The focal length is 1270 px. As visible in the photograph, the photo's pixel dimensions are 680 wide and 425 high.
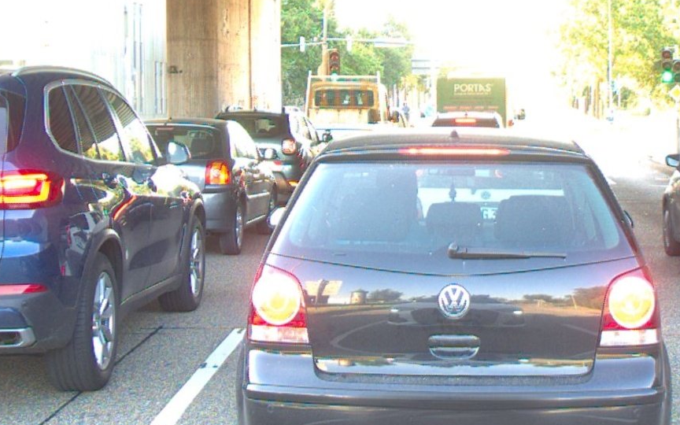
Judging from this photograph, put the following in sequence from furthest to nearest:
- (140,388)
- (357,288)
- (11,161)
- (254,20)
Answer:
(254,20)
(140,388)
(11,161)
(357,288)

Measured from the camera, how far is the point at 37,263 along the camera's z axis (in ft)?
21.3

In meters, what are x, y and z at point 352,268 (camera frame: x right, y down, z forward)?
(0.04, 0.19, 4.45)

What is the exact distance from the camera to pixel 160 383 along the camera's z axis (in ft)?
24.7

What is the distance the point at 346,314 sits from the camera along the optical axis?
176 inches

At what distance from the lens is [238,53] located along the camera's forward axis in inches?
1297

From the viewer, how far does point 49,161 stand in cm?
670

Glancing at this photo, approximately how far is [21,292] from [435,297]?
2836mm

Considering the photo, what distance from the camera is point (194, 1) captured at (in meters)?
30.1

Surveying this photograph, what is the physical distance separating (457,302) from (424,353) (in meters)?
0.23

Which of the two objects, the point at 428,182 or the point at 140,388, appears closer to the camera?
the point at 428,182

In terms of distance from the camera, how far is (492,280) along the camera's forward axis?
14.3 ft

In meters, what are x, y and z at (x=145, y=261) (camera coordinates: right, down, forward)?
(-1.24, 0.30, 8.30)

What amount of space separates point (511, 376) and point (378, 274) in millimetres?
595

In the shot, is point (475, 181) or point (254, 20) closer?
point (475, 181)

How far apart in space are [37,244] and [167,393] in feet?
3.92

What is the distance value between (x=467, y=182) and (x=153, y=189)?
4481 millimetres

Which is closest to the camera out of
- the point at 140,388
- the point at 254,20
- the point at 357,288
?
the point at 357,288

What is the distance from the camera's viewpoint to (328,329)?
440 cm

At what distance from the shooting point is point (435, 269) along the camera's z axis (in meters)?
4.36

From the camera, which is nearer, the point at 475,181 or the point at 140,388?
the point at 475,181

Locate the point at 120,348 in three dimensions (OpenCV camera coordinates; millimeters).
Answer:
(-1302, 764, 7778)

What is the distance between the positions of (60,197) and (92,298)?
0.61 m
